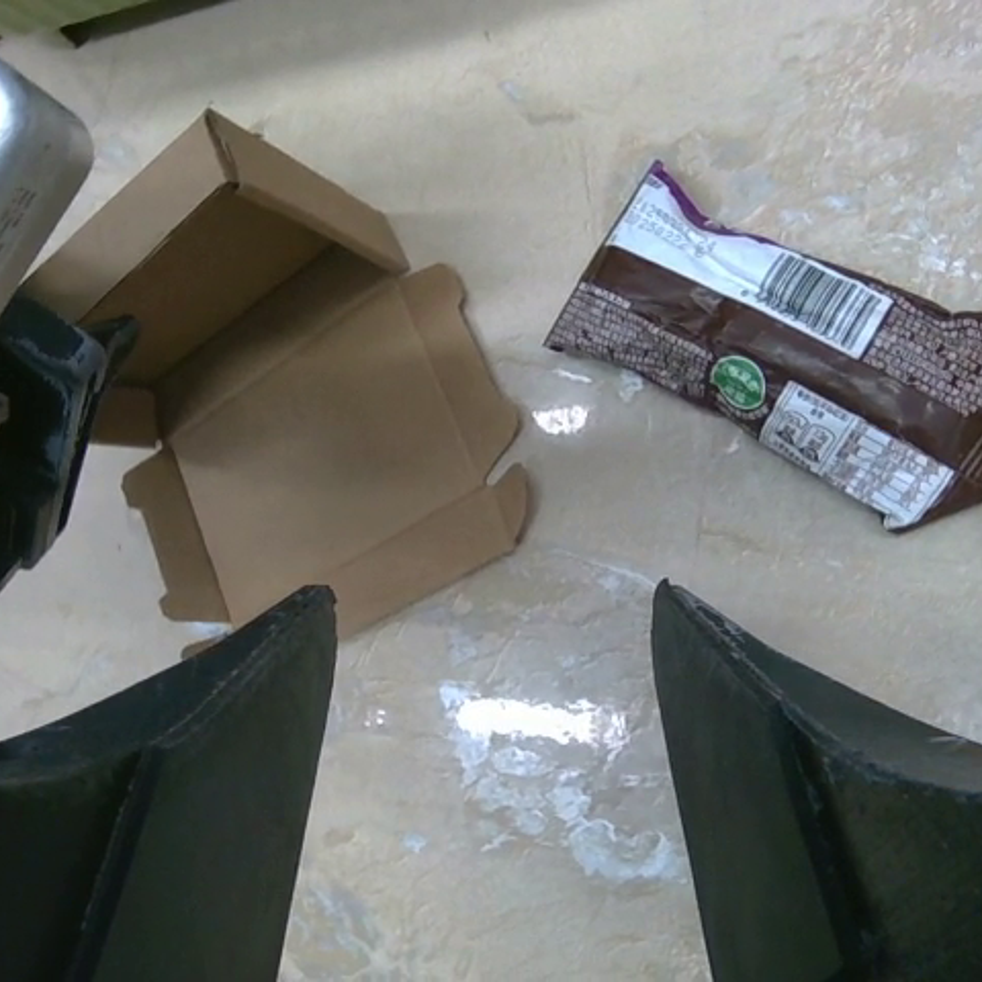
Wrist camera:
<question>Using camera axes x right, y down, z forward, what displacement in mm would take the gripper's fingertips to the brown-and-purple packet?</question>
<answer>(94, -46, 46)</answer>
